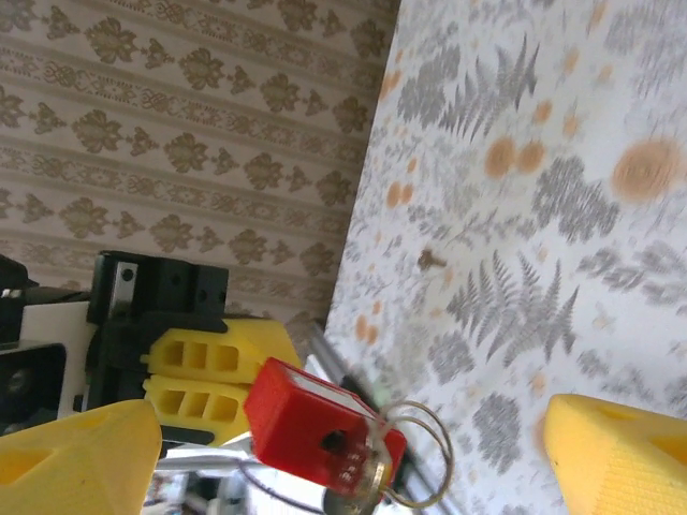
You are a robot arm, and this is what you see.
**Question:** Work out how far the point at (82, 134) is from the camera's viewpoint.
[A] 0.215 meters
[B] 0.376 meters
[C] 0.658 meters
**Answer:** [C]

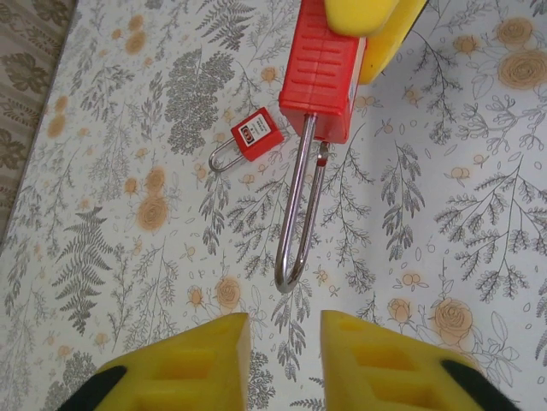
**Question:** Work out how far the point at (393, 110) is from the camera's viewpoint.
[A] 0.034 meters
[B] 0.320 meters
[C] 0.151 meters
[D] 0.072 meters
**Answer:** [B]

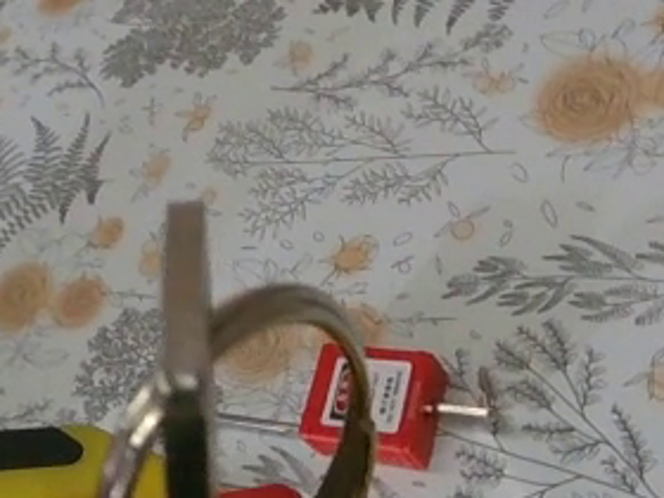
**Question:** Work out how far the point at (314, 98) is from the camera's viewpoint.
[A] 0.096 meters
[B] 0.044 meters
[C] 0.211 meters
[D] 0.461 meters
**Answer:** [D]

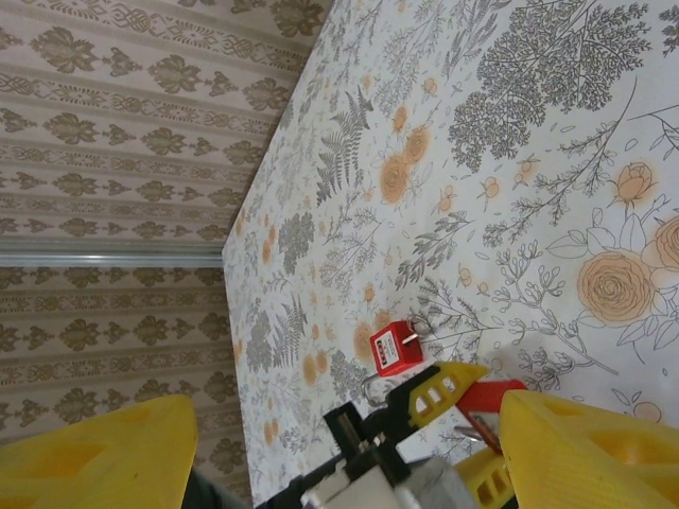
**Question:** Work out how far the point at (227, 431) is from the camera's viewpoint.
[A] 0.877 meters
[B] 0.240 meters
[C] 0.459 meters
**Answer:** [A]

